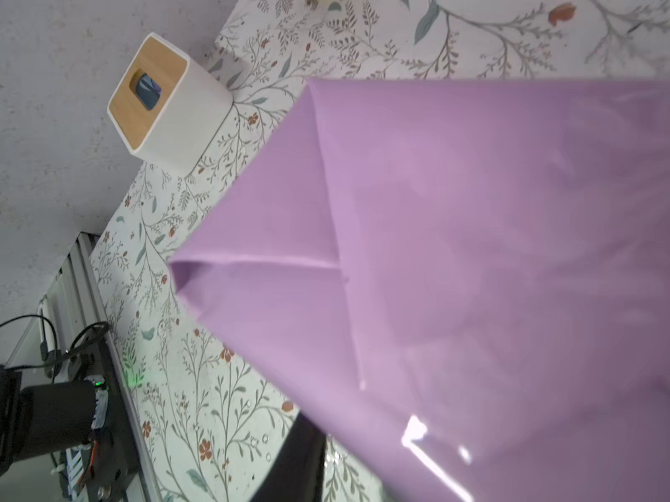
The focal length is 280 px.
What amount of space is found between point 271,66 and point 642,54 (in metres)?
0.330

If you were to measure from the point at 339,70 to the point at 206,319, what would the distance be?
276 mm

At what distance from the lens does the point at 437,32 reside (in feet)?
0.728

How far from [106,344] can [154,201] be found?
0.600 ft

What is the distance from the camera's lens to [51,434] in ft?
0.953

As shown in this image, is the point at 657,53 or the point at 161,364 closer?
the point at 657,53

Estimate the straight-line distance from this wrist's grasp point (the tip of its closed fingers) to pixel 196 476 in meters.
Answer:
0.239

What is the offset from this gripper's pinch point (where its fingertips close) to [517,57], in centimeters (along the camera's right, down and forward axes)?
(12.1, -17.3, 8.7)

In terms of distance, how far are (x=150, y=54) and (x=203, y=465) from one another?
455 mm

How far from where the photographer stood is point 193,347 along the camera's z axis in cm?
29.3

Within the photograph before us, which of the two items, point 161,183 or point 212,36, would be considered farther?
point 212,36

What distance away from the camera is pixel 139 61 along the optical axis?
402mm

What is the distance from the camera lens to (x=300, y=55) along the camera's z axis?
12.28 inches

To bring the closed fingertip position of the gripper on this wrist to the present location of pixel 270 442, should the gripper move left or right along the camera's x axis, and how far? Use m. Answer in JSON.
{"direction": "left", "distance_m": 0.054}

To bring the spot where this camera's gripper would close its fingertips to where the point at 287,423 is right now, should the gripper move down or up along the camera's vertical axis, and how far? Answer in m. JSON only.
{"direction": "down", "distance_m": 0.073}

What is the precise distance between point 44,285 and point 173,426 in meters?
0.444

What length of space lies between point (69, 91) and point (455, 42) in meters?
0.526

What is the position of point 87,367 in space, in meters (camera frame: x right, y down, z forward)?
(-0.301, 0.133, 0.368)

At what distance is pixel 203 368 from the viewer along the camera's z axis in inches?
11.00

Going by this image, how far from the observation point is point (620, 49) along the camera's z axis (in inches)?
5.95

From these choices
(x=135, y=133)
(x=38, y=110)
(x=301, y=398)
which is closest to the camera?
(x=301, y=398)

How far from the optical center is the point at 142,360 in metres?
0.335

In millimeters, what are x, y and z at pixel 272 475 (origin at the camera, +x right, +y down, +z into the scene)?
(-13, 45, 62)

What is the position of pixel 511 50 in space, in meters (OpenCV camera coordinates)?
(0.125, -0.132, 0.186)

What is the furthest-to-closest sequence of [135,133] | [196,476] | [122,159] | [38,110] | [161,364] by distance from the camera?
[122,159] → [38,110] → [135,133] → [161,364] → [196,476]

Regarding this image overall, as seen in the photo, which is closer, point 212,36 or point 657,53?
point 657,53

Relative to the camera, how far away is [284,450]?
0.068 meters
